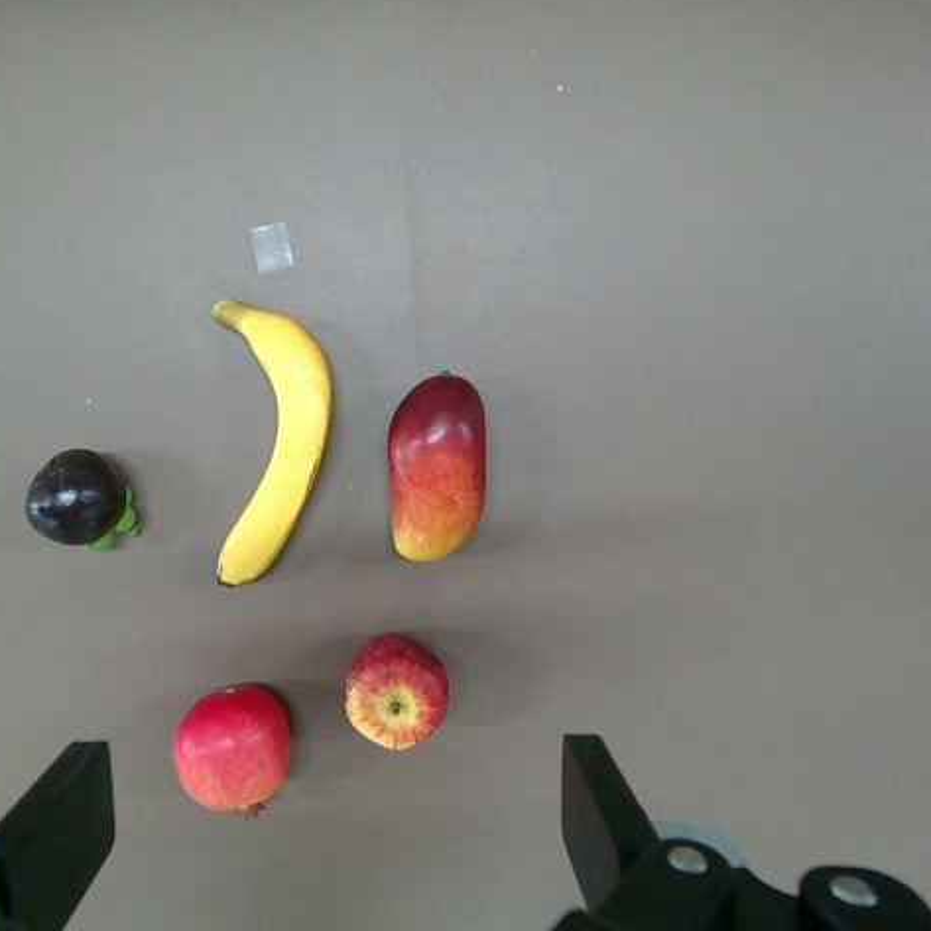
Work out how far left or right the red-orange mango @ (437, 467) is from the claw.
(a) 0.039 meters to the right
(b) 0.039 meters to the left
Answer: (a) 0.039 meters to the right
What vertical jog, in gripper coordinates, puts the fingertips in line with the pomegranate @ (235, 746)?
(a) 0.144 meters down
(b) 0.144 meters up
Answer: (a) 0.144 meters down
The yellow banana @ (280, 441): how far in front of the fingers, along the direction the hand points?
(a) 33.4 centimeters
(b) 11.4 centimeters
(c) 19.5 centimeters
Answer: (a) 33.4 centimeters
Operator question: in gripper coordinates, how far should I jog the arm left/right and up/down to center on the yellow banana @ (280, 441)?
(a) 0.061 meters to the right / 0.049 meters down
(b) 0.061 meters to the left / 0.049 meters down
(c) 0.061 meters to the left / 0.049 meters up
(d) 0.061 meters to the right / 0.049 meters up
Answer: (c) 0.061 meters to the left / 0.049 meters up
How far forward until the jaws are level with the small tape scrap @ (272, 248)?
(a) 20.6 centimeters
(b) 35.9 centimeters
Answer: (b) 35.9 centimeters
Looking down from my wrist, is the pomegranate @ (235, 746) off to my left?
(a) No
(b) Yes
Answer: (b) Yes
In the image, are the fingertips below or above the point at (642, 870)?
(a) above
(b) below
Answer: (a) above
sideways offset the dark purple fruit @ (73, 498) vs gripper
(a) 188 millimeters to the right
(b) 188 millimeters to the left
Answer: (b) 188 millimeters to the left
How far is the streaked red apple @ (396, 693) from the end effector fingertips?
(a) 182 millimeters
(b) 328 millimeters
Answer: (b) 328 millimeters
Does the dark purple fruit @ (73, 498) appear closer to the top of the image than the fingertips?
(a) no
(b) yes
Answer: (b) yes
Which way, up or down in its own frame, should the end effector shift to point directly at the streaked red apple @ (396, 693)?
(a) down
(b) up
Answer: (a) down
